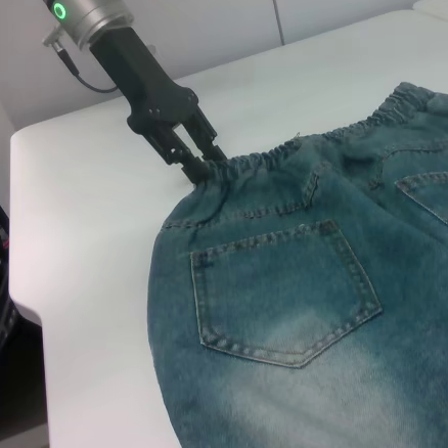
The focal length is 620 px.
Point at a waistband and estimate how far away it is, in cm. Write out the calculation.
Pixel: (410, 99)
Endpoints: (212, 180), (430, 92)
Size in the image = √((430 − 212)² + (180 − 92)²) = 235 px
True size ≈ 22.9 cm
Distance = focal length × true size ÷ size in the image = 620 × 22.9 ÷ 235 = 60.4 cm
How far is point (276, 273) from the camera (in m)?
0.45
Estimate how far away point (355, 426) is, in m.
0.33
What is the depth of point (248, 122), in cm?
70.7
